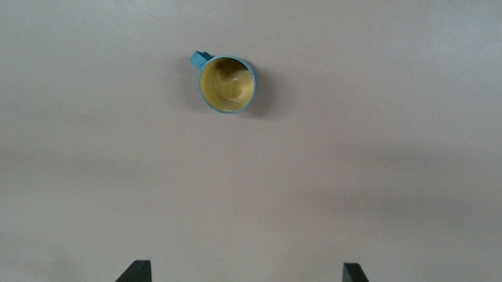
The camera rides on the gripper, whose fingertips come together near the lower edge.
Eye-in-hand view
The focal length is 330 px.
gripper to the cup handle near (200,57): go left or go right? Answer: Left
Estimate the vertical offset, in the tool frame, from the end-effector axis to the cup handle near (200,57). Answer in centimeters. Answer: 15.9 centimeters up
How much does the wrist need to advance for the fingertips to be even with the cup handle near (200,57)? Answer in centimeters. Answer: 32.9 centimeters
